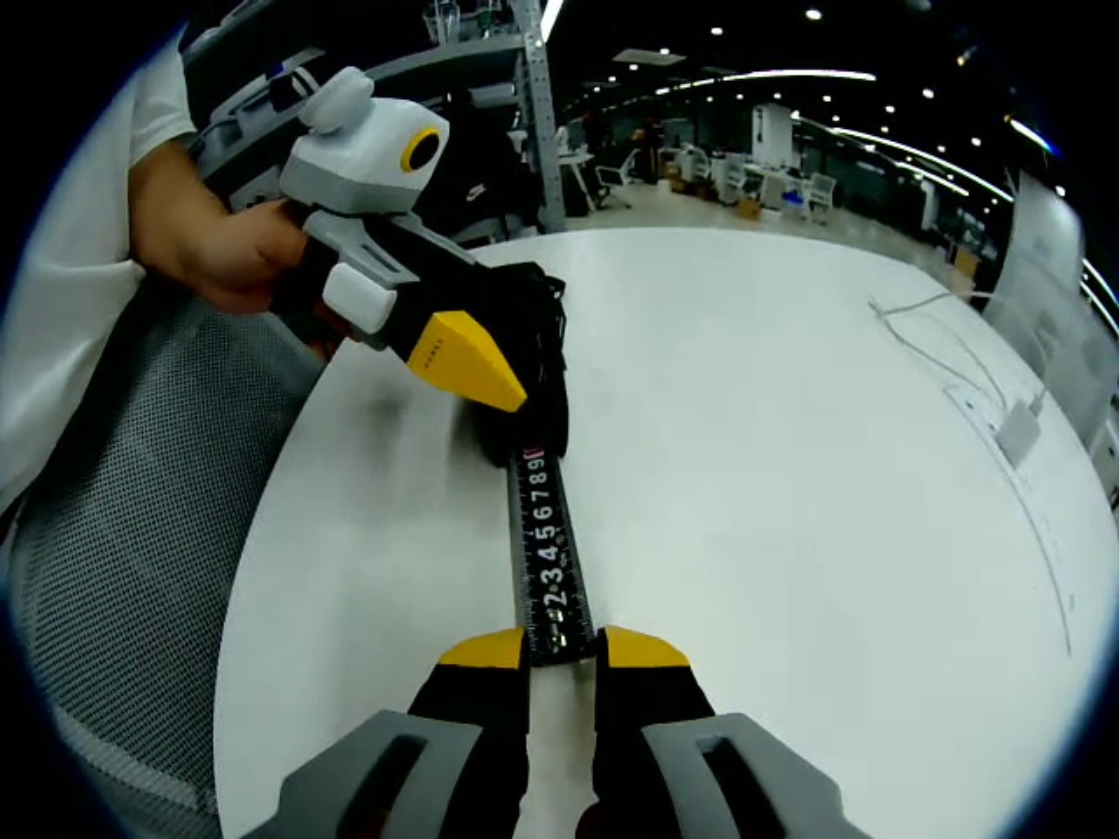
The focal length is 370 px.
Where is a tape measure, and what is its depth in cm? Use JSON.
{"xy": [553, 610], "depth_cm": 11.6}
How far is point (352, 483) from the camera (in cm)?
18.6
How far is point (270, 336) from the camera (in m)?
0.26
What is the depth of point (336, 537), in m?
0.16
